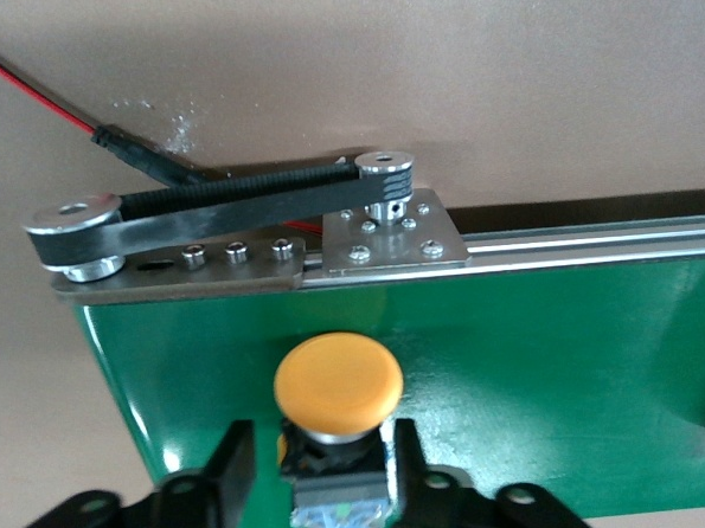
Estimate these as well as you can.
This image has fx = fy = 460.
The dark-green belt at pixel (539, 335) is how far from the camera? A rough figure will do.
I'd say 6 in.
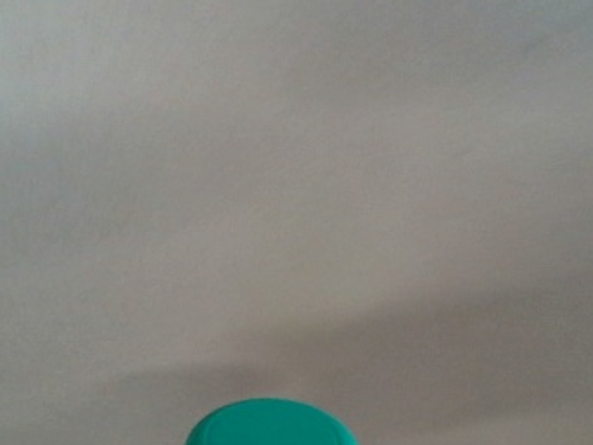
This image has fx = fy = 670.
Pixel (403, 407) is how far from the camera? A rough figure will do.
I'd say 8 in.
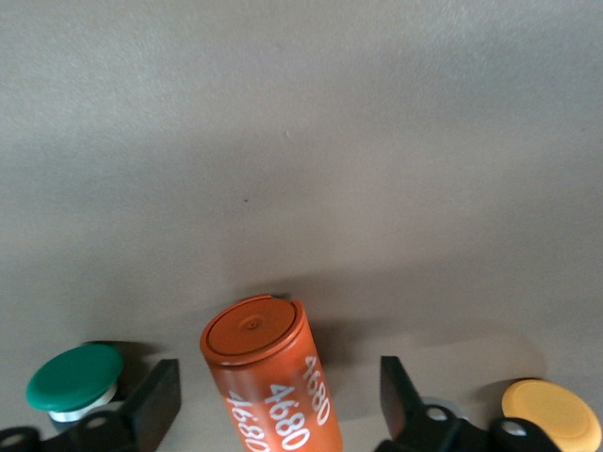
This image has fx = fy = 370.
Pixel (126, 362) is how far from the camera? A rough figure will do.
I'd say 7 in.
